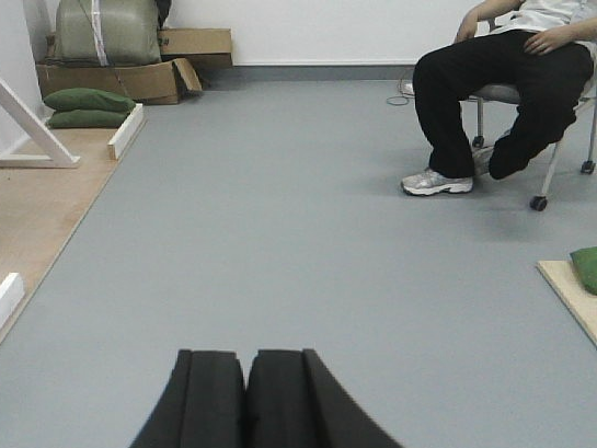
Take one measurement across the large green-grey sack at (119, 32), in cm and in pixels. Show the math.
Actual size ≈ 57.4 cm
Edges: (56, 32), (156, 32)
Apparent size = 156 - 56 = 100 px
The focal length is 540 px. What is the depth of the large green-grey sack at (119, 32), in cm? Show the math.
Depth = focal length × actual size / apparent size = 540 × 57.4 / 100 = 310.0 cm
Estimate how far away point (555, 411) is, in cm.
126.2
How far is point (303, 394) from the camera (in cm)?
12.0
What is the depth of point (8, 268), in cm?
178.5
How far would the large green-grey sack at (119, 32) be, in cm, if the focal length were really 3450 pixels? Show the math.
Depth = focal length × actual size / apparent size = 3450 × 57.4 / 100 = 1980.3 cm
